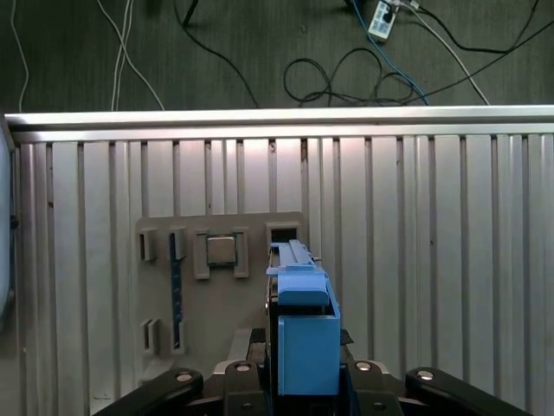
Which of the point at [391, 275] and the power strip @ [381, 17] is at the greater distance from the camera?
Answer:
power strip @ [381, 17]
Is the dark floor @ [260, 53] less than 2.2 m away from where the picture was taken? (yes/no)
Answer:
yes
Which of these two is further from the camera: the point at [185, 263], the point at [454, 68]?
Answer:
point at [454, 68]
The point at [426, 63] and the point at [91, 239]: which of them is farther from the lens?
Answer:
point at [426, 63]
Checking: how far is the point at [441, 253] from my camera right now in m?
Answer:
0.430
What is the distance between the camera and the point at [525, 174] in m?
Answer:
0.433
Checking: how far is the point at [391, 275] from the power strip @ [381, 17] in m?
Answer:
1.155
